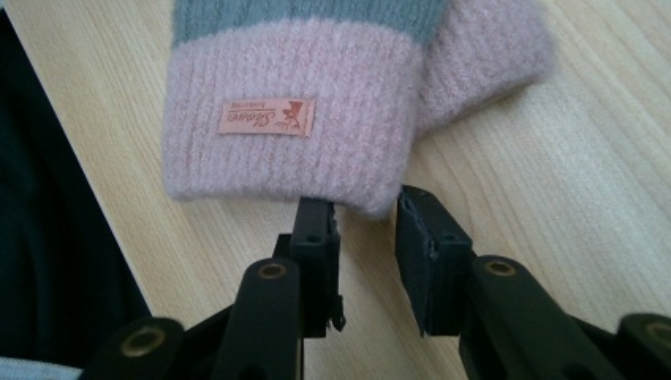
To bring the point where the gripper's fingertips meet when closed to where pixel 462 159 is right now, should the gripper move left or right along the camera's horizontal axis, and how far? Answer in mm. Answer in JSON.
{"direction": "right", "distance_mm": 34}

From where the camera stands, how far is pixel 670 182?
105mm

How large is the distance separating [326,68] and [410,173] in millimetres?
46

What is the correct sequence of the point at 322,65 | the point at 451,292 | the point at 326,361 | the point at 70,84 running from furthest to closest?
the point at 70,84 → the point at 326,361 → the point at 322,65 → the point at 451,292

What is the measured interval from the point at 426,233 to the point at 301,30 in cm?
6.9

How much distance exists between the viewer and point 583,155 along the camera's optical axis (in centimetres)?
11.0

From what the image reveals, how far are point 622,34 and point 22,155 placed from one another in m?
0.254

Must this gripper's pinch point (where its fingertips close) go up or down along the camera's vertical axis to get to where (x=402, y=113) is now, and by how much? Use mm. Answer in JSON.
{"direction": "up", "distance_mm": 28}

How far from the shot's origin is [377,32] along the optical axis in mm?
96

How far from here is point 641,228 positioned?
0.347ft

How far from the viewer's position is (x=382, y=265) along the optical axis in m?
0.118

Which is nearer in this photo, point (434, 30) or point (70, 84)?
point (434, 30)

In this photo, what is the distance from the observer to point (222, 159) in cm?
10.6

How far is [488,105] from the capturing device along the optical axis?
0.114 m

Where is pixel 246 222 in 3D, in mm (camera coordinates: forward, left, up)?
(129, 33, -12)

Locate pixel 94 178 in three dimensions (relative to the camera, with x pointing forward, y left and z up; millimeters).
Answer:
(143, 101, 5)

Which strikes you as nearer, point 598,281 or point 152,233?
point 598,281

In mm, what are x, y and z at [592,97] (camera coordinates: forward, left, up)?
(110, -83, 30)

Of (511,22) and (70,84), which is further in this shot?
(70,84)

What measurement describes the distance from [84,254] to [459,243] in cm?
16.9

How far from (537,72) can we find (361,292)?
9.0 cm

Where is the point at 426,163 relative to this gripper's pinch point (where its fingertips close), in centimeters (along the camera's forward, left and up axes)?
(0.6, -2.3, 1.5)

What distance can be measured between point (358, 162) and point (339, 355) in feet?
0.228

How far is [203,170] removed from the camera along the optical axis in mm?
108

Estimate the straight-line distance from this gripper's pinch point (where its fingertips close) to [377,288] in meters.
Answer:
0.029

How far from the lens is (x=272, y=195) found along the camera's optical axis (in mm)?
101

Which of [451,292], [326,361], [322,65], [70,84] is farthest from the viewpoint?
[70,84]
